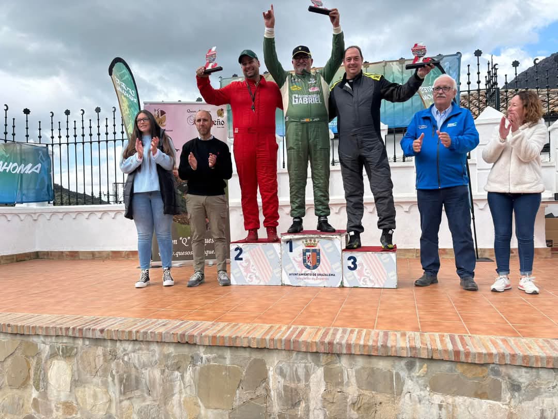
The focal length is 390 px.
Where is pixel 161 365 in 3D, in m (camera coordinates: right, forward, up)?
(-0.76, 2.53, -1.00)

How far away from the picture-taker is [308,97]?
3990 millimetres

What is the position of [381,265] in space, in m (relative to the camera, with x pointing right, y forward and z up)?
(0.97, 3.71, -0.52)

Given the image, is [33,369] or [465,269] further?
[465,269]

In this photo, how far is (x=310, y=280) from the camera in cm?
393

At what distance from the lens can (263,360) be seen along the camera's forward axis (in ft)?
7.70

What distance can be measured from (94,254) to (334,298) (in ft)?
18.1

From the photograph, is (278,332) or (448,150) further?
(448,150)

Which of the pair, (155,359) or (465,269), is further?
(465,269)

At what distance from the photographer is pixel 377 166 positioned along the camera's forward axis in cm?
379

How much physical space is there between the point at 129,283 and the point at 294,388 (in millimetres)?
2853

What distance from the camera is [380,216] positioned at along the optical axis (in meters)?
3.82

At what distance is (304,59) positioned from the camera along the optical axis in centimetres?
404

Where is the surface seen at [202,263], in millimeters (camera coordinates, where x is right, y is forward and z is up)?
(-830, 4277, -588)

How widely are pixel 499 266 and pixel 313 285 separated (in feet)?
5.57

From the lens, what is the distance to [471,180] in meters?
6.31

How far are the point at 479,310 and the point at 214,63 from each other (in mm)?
3216

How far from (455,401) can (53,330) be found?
103 inches

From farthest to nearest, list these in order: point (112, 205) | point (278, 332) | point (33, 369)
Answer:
point (112, 205) → point (33, 369) → point (278, 332)

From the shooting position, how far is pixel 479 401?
2.07 meters

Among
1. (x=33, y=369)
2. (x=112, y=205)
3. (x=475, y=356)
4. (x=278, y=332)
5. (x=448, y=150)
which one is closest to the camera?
(x=475, y=356)

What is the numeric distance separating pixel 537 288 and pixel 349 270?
158 centimetres

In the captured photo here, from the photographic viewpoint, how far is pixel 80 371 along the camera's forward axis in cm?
272
